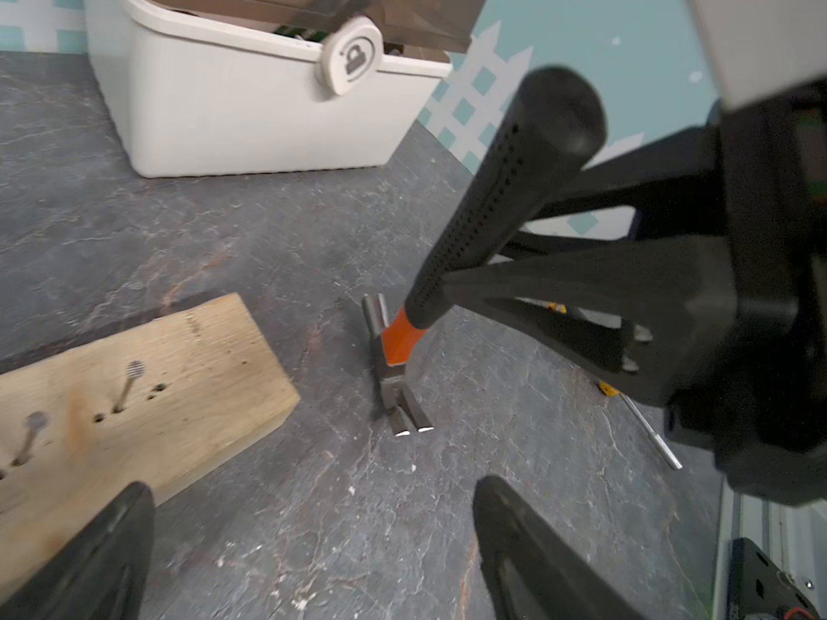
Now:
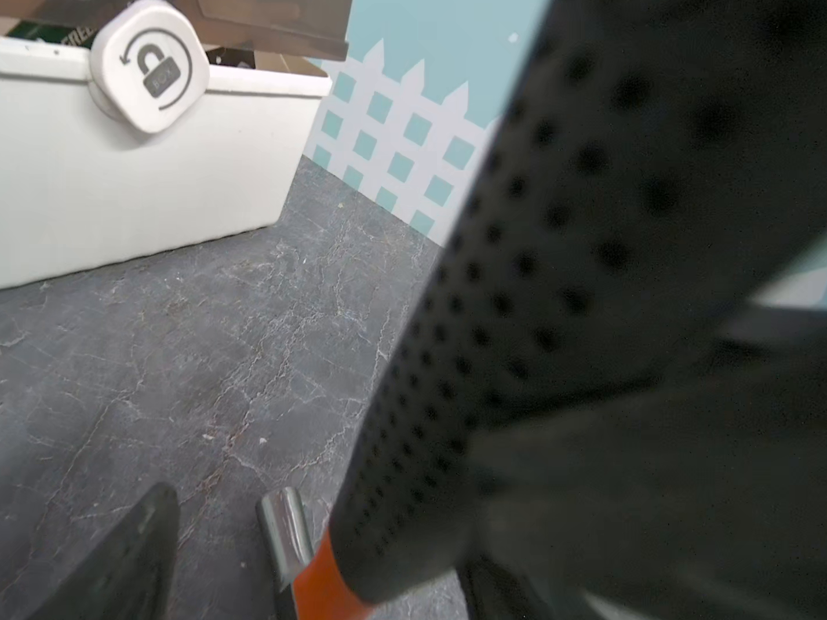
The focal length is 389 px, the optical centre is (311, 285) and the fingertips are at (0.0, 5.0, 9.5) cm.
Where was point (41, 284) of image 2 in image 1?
[245, 176]
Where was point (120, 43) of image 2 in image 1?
[342, 44]
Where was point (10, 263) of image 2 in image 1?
[240, 160]
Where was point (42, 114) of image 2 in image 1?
[288, 78]
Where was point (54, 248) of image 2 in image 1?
[262, 155]
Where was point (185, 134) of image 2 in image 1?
[354, 95]
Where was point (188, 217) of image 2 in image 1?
[335, 148]
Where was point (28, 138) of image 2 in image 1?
[278, 90]
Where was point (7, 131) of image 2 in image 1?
[270, 85]
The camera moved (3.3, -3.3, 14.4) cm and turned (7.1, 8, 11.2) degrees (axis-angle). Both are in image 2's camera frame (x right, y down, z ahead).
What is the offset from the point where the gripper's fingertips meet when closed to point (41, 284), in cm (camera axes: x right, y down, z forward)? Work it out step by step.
Match in image 1: (245, 176)
Lens distortion: small
Corrected for the turn = (245, 176) rotated by (-7.1, -8, -11.2) degrees = (174, 243)
Shift in x = 174 − 41 = 133 px
Pixels from centre = 174 − 311 = -137 px
Depth = (focal length × move right − pixels from centre × move ahead) / shift = (389 × 3.3 − (-137) × 14.4) / 133 = (1283.7 − (-1972.8)) / 133 = 3256.5 / 133 = 24.5 cm
Right of the camera = (x − centre x) × depth / focal length = (41 − 311) × 24.5 / 389 = -17.0 cm
Down from the camera = (y − centre y) × depth / focal length = (284 − 285) × 24.5 / 389 = -0.1 cm
Offset = (right, down, depth) − fingertips = (-17.0, -0.1, 24.5) − (0.0, 5.0, 9.5) = (-17.0, -5.1, 15.0) cm
Between the fingers? no
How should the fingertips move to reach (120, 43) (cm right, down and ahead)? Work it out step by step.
Match in image 1: (342, 44)
Lens distortion: small
Corrected for the turn = (342, 44) rotated by (-7.1, -8, -11.2) degrees = (247, 109)
Shift in x = 247 − 120 = 127 px
Pixels from centre = 247 − 311 = -64 px
Depth = (focal length × move right − pixels from centre × move ahead) / shift = (389 × 3.3 − (-64) × 14.4) / 127 = (1283.7 − (-921.6)) / 127 = 2205.3 / 127 = 17.4 cm
Right of the camera ≈ -8.6 cm
Down from the camera ≈ -10.2 cm
Offset = (right, down, depth) − fingertips = (-8.6, -10.2, 17.4) − (0.0, 5.0, 9.5) = (-8.6, -15.2, 7.9) cm
Between the fingers? no
